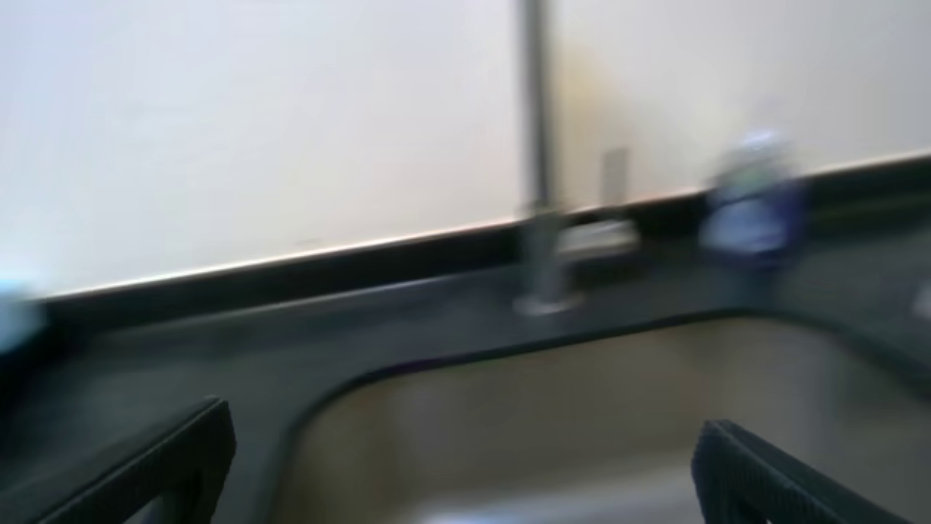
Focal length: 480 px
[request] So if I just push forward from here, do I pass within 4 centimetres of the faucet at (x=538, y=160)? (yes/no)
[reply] No.
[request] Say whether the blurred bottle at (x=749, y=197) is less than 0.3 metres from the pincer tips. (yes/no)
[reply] No.
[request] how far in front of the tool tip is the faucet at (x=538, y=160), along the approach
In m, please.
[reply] Approximately 0.312 metres.
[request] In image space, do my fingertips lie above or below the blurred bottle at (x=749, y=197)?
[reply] Below.
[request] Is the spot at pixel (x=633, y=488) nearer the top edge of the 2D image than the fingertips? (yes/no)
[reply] No.
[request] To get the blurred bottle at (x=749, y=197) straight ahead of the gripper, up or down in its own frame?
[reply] Down.
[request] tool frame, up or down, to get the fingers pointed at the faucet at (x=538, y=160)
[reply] Down.
